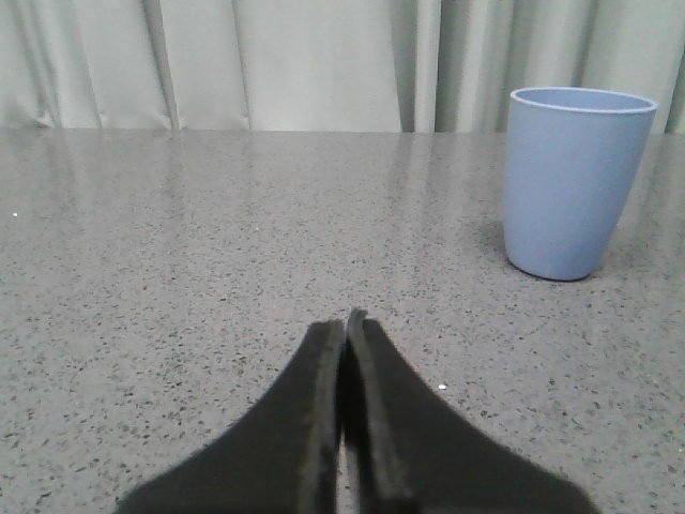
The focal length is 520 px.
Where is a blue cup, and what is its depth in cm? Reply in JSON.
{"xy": [575, 180], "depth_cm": 28.6}
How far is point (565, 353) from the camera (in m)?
0.257
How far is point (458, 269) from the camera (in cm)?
33.6
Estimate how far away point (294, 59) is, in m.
0.646
